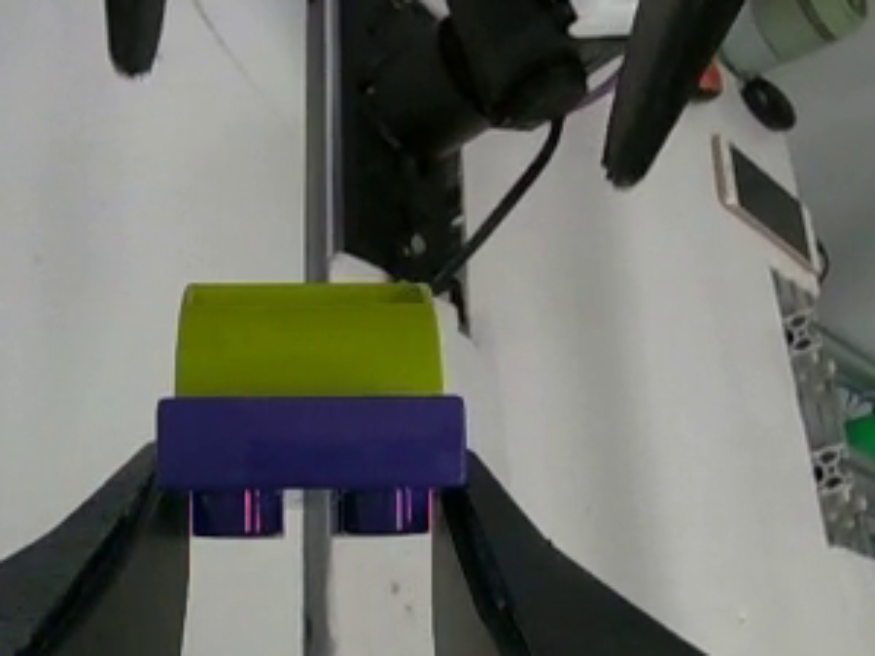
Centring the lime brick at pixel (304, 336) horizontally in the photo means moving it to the right.
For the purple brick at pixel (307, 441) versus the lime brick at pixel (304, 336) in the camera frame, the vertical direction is down.
